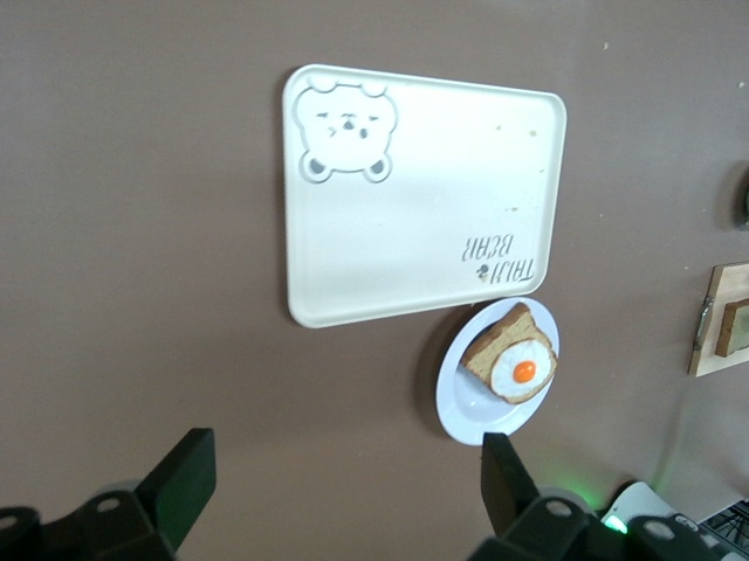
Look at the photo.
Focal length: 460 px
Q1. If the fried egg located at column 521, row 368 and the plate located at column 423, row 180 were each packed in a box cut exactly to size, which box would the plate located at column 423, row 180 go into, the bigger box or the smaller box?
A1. the bigger box

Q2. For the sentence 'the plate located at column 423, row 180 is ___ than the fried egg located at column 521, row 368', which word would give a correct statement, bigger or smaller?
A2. bigger

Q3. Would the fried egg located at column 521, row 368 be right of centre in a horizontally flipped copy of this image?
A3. no

